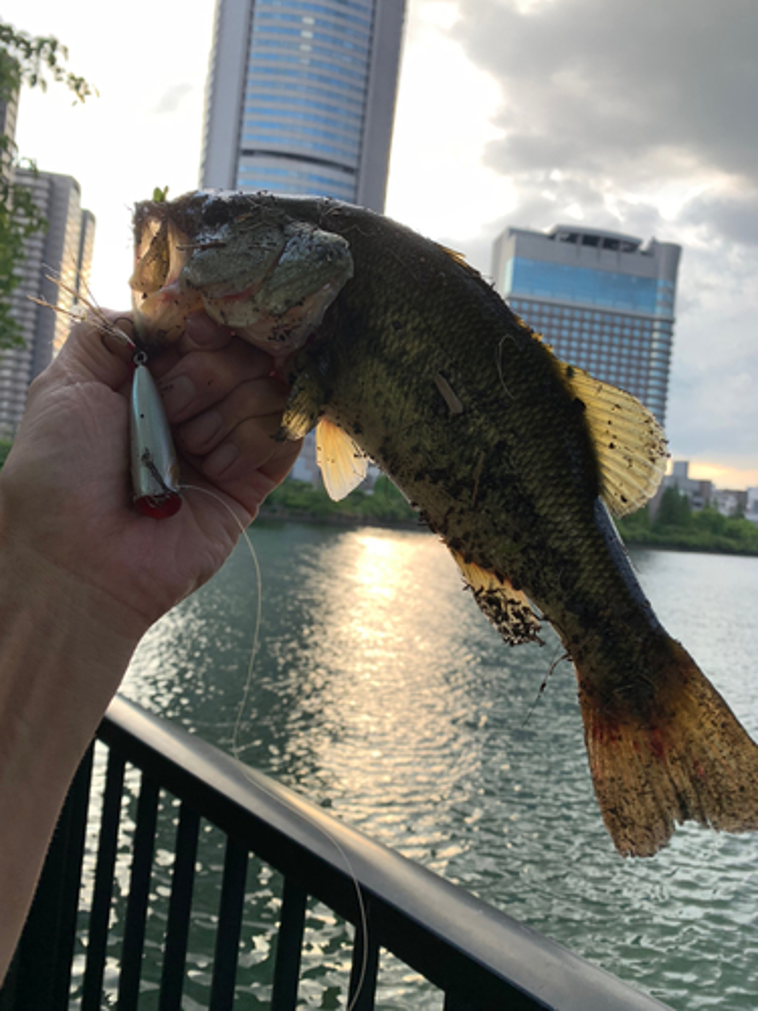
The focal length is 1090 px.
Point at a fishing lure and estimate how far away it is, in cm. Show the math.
Position in the image: (152, 447)
Edge pixels: (138, 352), (160, 518)
Size in the image = sqrt((160 - 138)^2 + (518 - 352)^2) = 167 px
Actual size: about 6.7 cm
Distance from the camera = focal length * actual size / size in the image = 1090 * 6.7 / 167 = 43.7 cm
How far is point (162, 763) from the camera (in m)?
0.552
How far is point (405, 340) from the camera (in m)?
0.450
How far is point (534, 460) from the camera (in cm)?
44.2
